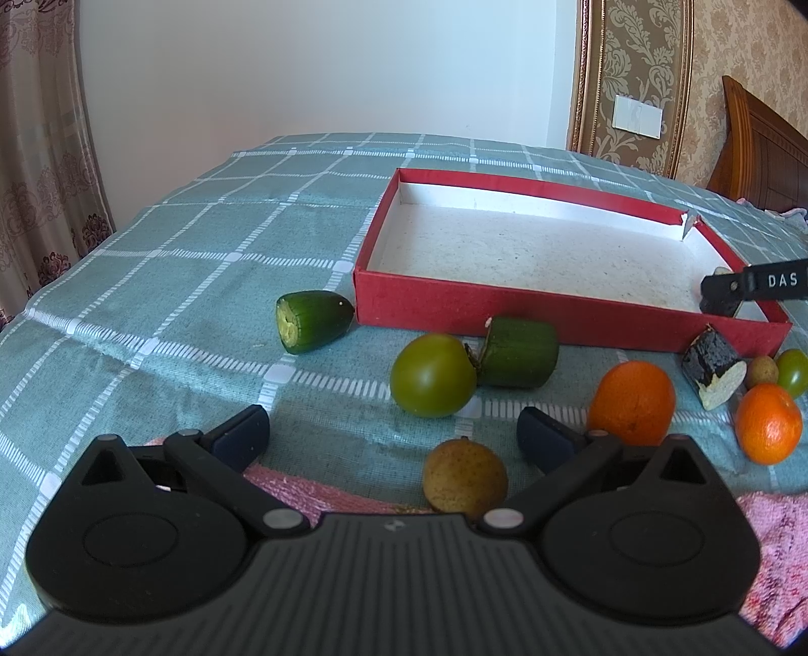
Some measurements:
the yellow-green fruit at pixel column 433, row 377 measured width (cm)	3
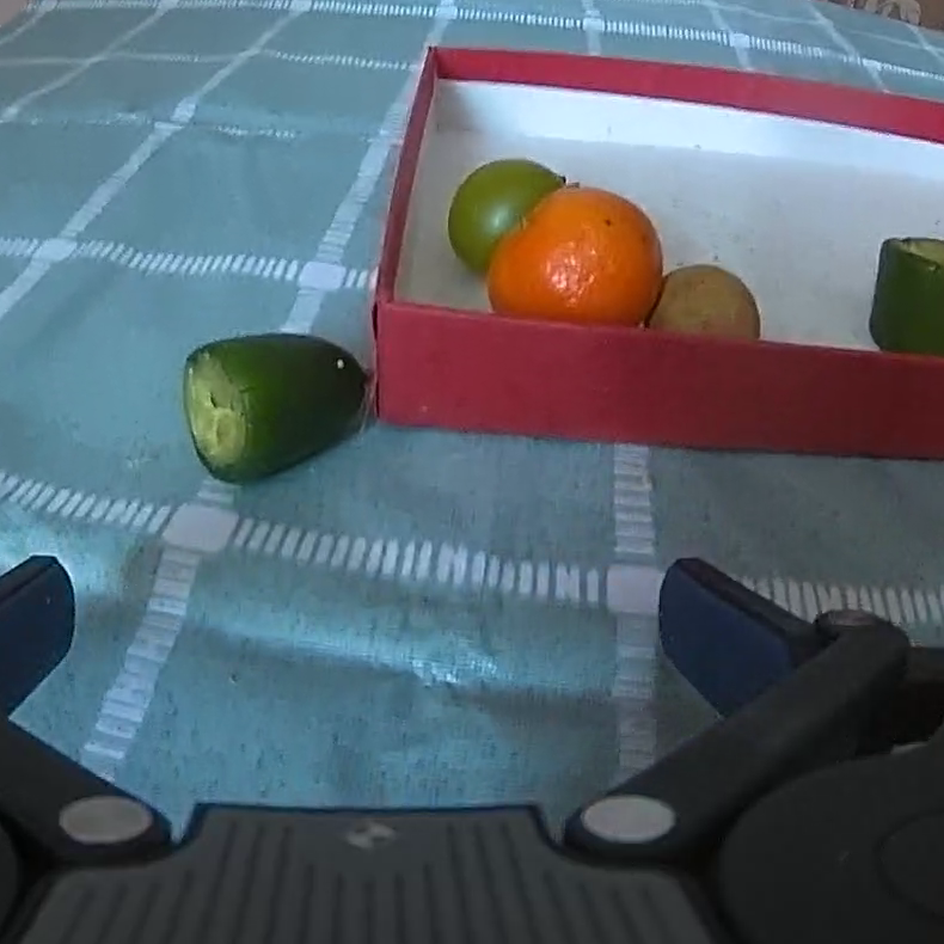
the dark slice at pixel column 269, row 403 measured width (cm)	3
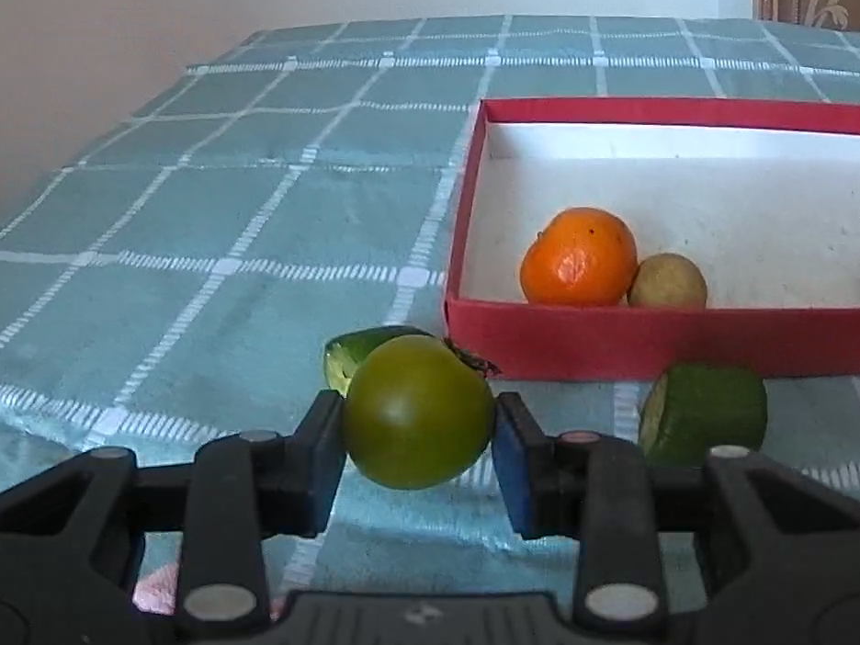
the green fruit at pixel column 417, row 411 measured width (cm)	3
